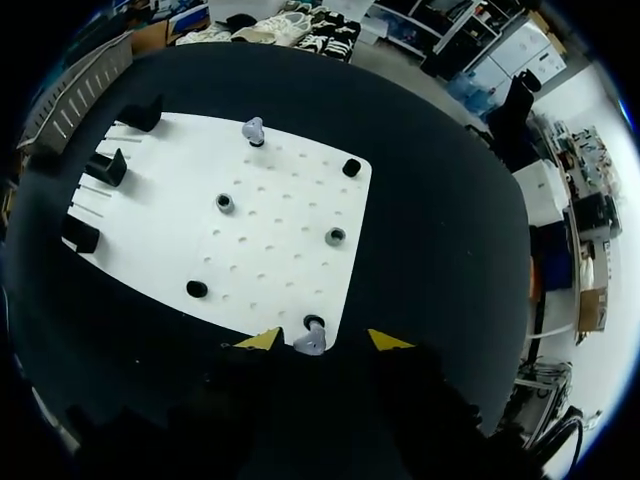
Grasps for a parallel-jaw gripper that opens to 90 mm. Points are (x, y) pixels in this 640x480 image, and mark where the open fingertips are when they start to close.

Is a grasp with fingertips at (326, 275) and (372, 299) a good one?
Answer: No

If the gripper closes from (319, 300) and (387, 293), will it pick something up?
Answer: No

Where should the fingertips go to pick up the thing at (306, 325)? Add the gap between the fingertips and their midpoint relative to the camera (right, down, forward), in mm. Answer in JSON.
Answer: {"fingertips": [[281, 316], [333, 341]], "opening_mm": 38, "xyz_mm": [-11, 51, 129]}

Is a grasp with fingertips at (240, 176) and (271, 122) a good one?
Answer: Yes

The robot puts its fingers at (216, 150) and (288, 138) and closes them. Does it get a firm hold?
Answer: Yes

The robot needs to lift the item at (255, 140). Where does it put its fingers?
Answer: [[229, 150], [276, 145]]

